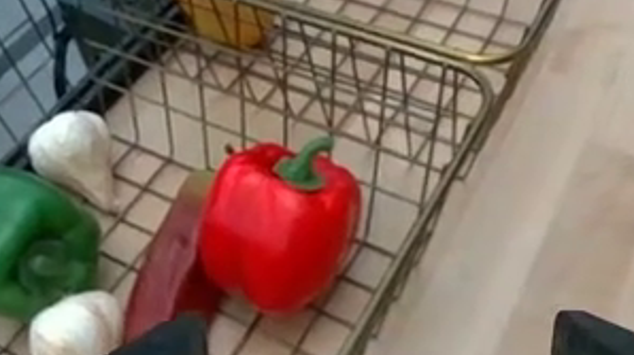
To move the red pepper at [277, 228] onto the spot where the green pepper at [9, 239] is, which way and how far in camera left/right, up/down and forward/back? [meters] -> 0.131 metres left, 0.005 metres down, 0.007 metres forward.
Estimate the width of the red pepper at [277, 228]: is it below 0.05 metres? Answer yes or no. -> No.
